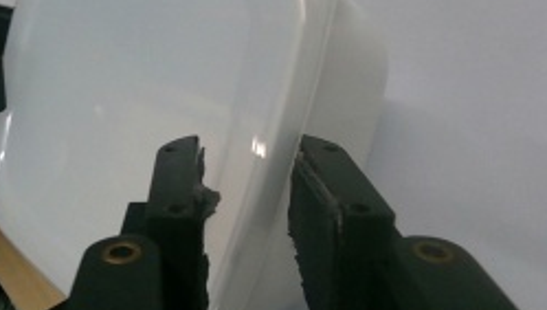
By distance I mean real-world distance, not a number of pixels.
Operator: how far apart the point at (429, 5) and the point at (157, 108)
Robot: 12.2 centimetres
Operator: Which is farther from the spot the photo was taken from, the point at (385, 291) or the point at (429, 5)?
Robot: The point at (429, 5)
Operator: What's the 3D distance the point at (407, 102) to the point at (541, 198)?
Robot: 5.2 centimetres
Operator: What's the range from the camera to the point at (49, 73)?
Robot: 15.6 centimetres
